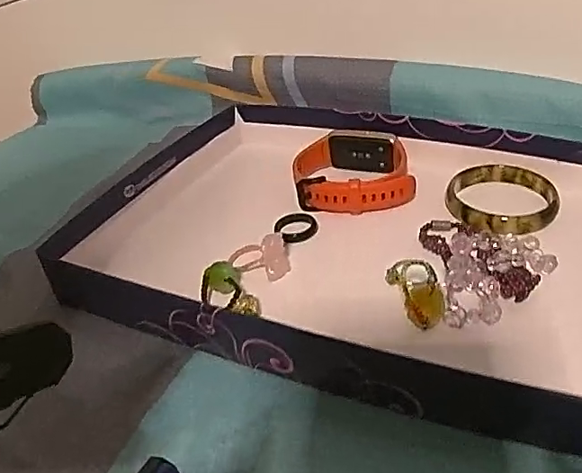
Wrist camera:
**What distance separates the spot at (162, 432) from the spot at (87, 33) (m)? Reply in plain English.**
From the spot at (162, 432) to the spot at (87, 33) it is 0.490 m.

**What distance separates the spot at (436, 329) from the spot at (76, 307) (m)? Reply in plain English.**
From the spot at (436, 329) to the spot at (76, 307) it is 0.177 m.

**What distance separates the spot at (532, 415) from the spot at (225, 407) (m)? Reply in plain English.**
From the spot at (532, 415) to the spot at (225, 407) it is 0.112 m.

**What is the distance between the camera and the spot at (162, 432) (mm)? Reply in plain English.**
The spot at (162, 432) has a depth from the camera of 196 mm.

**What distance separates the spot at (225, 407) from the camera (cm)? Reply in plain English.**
In camera coordinates, the spot at (225, 407) has a depth of 20.2 cm.

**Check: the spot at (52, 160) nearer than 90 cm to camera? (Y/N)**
Y.

